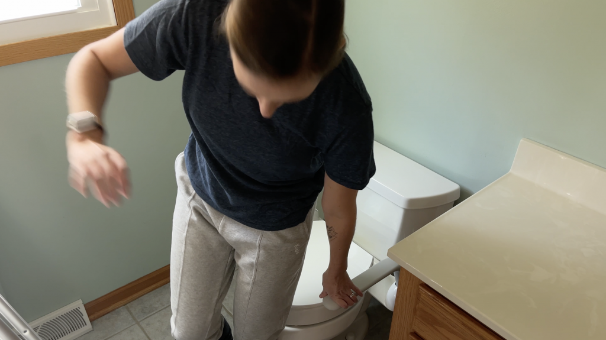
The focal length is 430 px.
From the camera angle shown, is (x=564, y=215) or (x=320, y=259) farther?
(x=320, y=259)

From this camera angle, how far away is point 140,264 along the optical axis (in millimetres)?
1744

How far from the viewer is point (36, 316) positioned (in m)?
1.53

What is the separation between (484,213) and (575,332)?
35 centimetres

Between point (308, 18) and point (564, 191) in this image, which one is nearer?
point (308, 18)

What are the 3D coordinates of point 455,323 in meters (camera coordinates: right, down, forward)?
(0.29, 0.29, 0.82)

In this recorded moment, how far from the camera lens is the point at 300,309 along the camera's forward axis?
1172 mm

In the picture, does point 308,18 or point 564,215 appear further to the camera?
point 564,215

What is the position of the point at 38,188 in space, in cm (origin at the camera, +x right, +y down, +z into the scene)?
(-83, 6, 135)

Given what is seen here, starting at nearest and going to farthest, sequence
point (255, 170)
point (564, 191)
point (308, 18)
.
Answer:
1. point (308, 18)
2. point (255, 170)
3. point (564, 191)

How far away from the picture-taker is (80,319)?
63.5 inches

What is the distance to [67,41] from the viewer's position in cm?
125

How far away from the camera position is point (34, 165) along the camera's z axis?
4.33 ft

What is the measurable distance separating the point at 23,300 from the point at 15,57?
0.82 metres

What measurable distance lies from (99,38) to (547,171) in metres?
1.34

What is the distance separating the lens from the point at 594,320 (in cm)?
75

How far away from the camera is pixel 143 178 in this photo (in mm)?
1581

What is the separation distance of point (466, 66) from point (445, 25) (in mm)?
128

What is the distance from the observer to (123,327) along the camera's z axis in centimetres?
165

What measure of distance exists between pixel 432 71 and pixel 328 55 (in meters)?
0.80

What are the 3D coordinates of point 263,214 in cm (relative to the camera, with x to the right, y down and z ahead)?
(-9, 10, 96)

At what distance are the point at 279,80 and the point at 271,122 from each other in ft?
0.78

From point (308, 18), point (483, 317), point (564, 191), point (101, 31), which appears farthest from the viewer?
point (101, 31)
